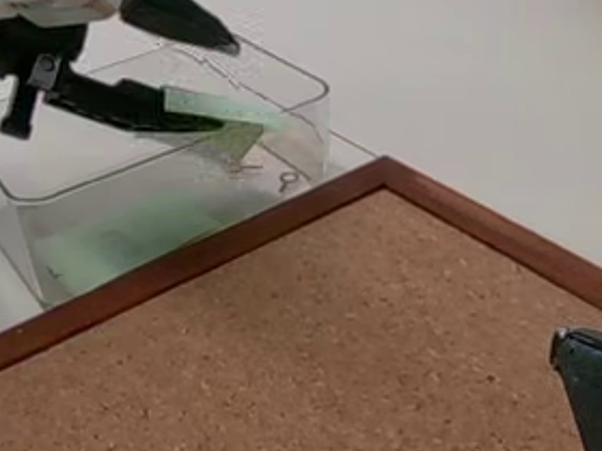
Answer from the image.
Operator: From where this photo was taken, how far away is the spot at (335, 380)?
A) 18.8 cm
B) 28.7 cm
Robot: B
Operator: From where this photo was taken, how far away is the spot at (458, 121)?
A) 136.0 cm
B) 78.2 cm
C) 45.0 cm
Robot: C
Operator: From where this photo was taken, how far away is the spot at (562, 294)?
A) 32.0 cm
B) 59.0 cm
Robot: A
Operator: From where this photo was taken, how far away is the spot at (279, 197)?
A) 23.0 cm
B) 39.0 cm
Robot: B
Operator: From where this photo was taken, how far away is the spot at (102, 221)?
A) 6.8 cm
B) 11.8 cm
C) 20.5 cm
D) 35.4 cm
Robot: D
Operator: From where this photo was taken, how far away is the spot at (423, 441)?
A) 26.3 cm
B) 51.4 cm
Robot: A
